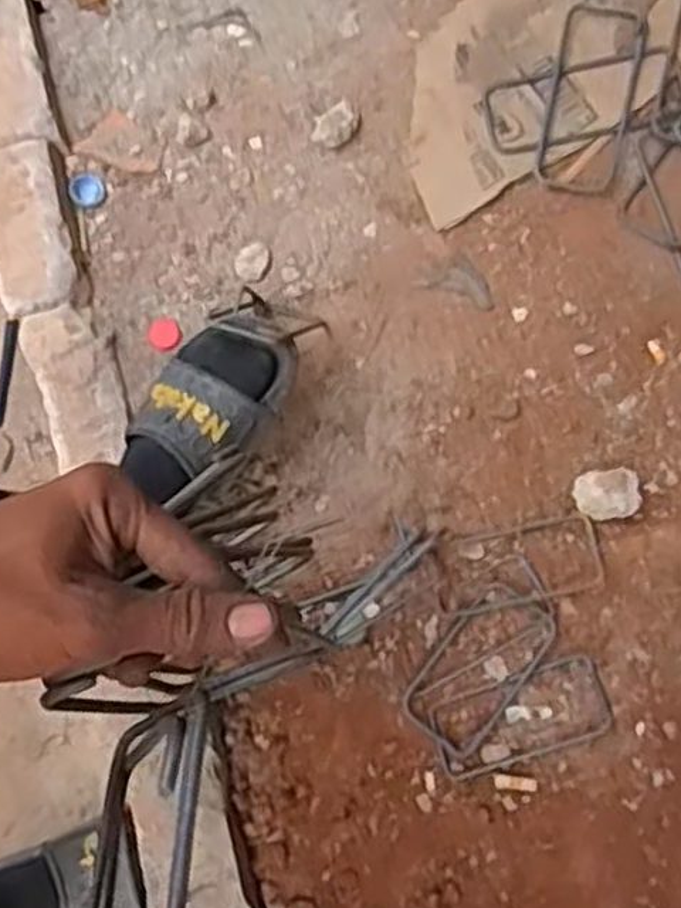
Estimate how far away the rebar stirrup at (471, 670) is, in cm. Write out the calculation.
Endpoints: (545, 596), (445, 769)
Real size ≈ 17.4 cm
Size in pixels = √((545 − 445)² + (769 − 596)²) = 200 px
Focal length ≈ 980 px
Distance from the camera = focal length × real size ÷ size in pixels = 980 × 17.4 ÷ 200 = 85.3 cm
